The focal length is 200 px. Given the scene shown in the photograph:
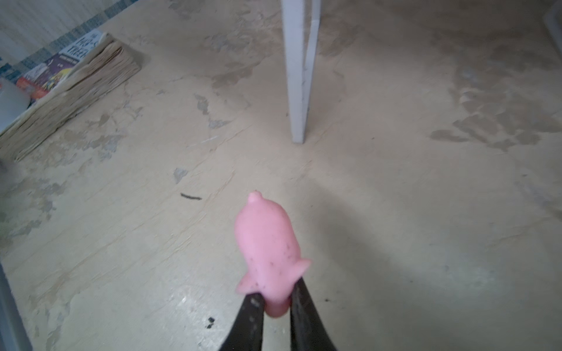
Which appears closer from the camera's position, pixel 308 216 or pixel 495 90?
pixel 308 216

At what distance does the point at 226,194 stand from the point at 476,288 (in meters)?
0.215

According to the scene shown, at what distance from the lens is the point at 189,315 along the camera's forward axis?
0.162 meters

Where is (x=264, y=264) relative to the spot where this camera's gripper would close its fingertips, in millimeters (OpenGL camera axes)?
(-4, 16, 15)

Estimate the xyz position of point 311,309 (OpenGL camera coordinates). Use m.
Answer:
(0.012, -0.045, -0.070)

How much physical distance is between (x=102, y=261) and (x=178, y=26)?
350mm

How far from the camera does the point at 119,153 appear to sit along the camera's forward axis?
9.48 inches

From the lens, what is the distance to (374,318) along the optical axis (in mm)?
146

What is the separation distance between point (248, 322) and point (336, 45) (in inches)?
12.11

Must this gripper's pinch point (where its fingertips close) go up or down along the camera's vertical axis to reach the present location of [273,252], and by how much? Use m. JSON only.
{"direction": "up", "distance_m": 0.020}

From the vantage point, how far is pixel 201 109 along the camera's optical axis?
0.254m

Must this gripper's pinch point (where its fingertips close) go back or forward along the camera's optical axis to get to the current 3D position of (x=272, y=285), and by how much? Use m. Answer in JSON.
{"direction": "back", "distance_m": 0.018}

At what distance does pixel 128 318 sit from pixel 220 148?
0.164 meters

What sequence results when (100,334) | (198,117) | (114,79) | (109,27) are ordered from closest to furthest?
1. (100,334)
2. (198,117)
3. (114,79)
4. (109,27)

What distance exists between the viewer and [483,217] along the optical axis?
0.541ft

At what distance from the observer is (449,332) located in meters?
0.138

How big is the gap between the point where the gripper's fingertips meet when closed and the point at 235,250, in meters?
0.092

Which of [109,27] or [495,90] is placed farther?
[109,27]

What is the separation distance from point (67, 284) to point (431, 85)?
0.419 metres

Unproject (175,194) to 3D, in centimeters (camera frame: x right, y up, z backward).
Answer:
(-10.8, -2.1, -20.8)

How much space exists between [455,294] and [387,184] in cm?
8.9

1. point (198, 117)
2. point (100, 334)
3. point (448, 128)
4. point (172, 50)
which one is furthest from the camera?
point (172, 50)

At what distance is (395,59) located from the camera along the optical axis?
0.249m

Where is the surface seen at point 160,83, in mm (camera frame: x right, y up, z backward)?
(-169, 121, -285)

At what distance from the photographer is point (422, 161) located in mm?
191

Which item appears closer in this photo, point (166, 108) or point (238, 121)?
point (238, 121)

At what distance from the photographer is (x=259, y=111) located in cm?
24.0
